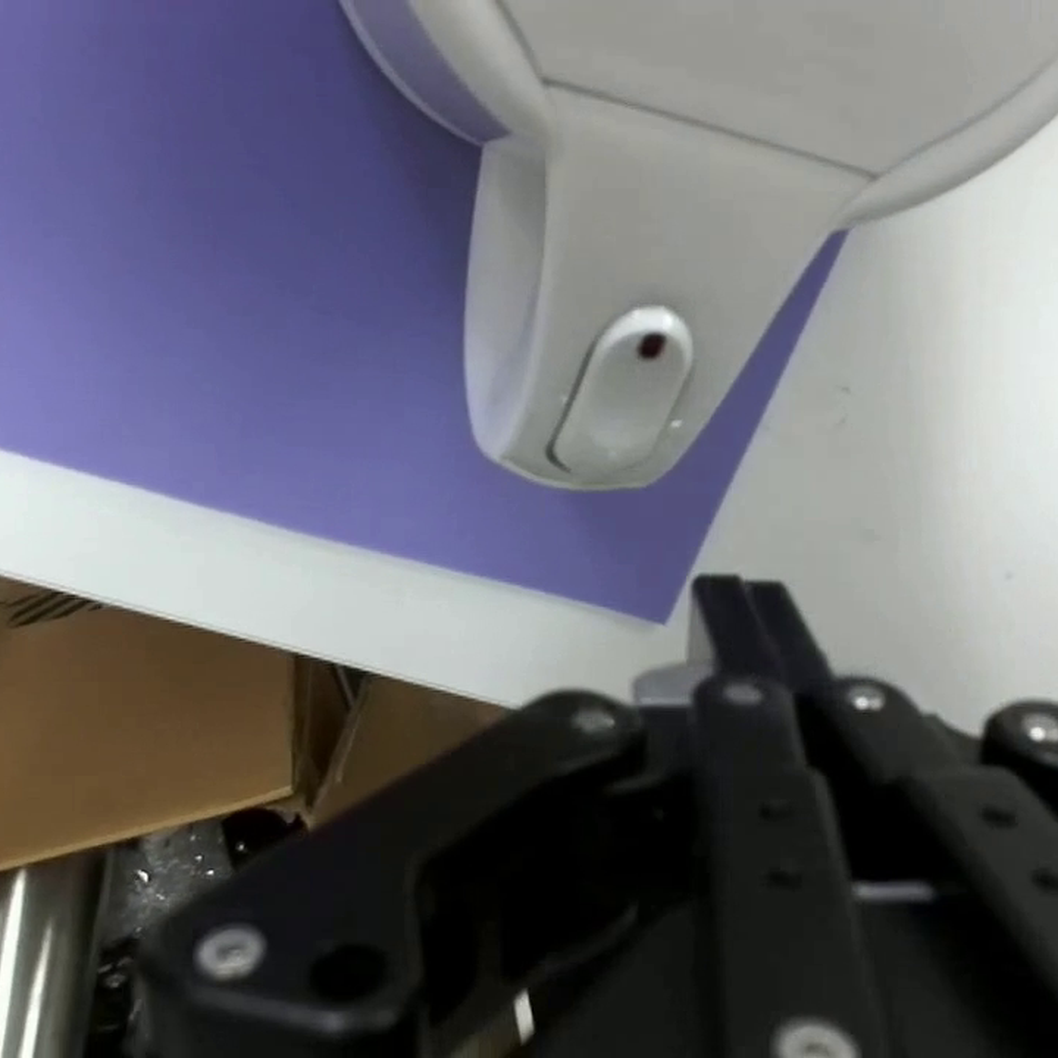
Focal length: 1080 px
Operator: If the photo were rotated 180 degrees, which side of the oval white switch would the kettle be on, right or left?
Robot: Left.
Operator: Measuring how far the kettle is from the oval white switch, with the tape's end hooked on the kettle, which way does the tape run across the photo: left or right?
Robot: Left.
